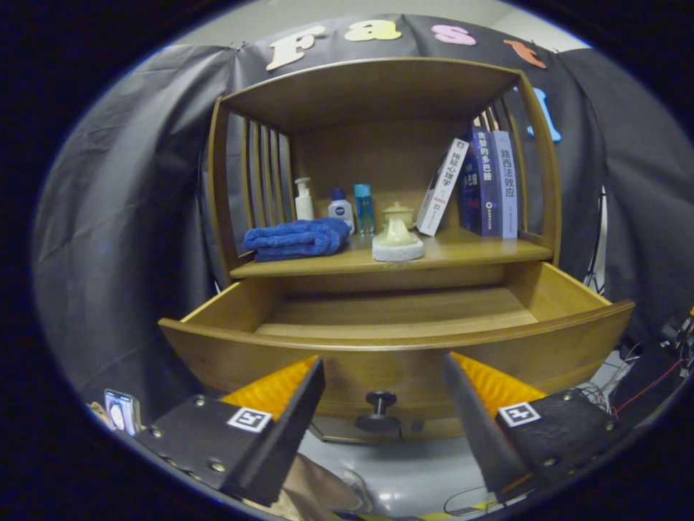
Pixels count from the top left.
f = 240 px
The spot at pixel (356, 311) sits 42.3 centimetres from the camera.
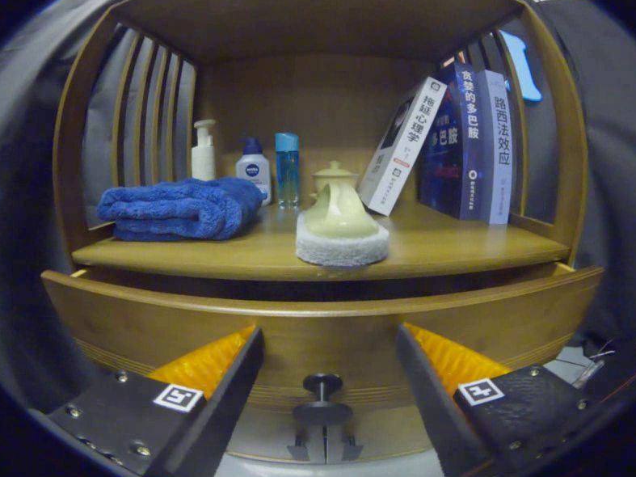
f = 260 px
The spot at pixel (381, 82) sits 43.2 centimetres from the camera.
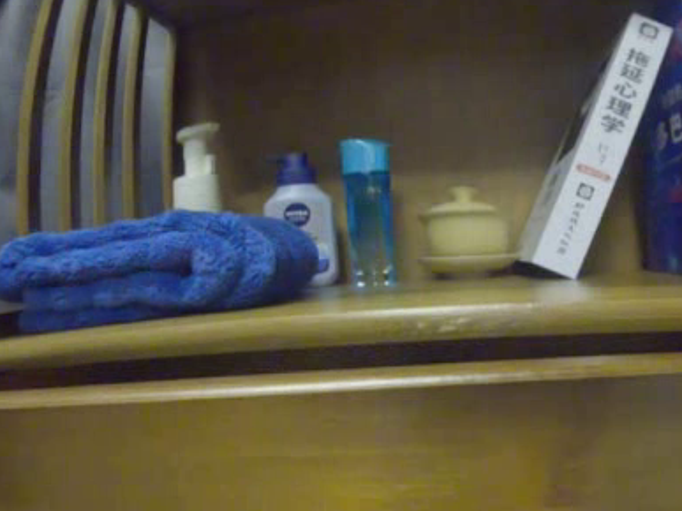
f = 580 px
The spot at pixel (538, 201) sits 48.3 centimetres from the camera.
